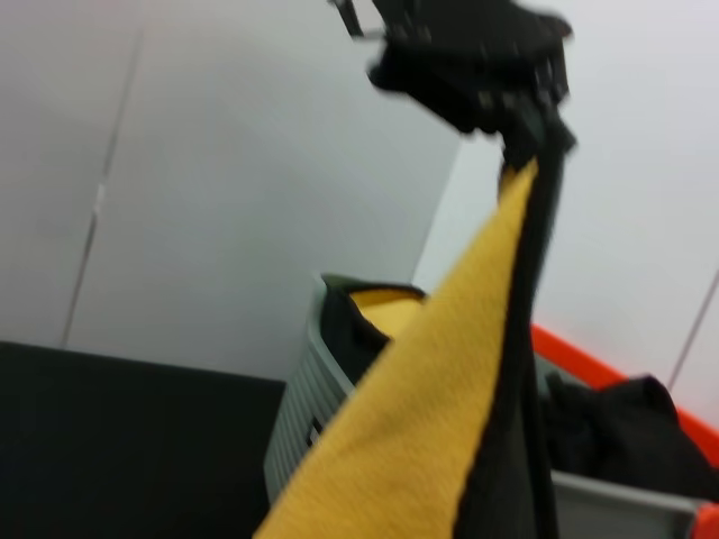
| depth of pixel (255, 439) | 68.3 cm |
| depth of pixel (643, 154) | 62.2 cm |
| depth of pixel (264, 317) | 82.9 cm |
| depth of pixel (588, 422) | 42.2 cm |
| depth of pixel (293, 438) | 53.7 cm |
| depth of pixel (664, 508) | 33.2 cm |
